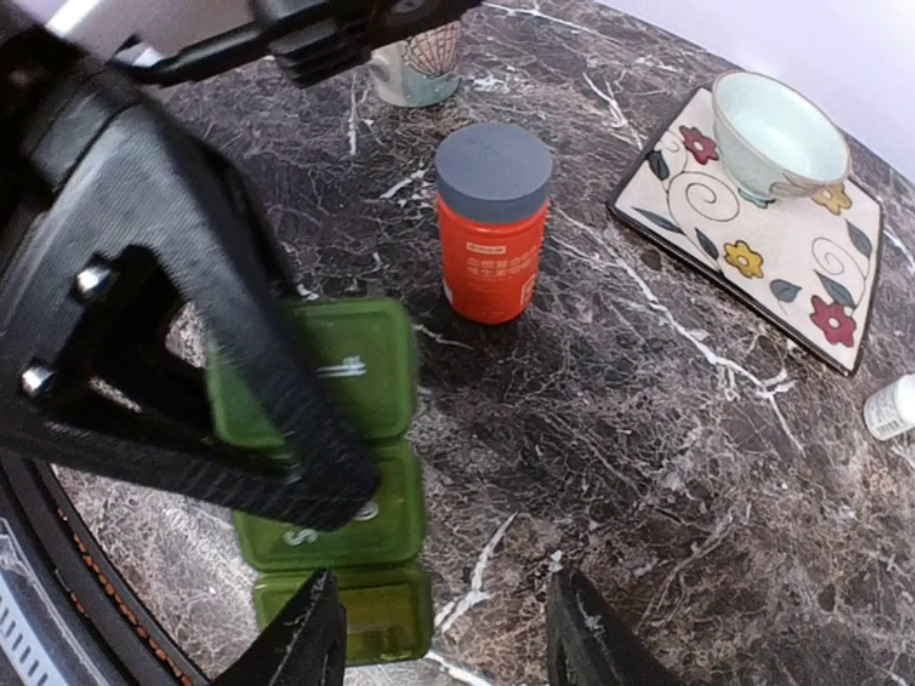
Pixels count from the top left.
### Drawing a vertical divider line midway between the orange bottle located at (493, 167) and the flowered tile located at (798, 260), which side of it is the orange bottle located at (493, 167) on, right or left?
Left

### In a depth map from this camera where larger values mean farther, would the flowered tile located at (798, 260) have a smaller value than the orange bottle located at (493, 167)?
No

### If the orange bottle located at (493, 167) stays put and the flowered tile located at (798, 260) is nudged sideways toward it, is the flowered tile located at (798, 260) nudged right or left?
Left

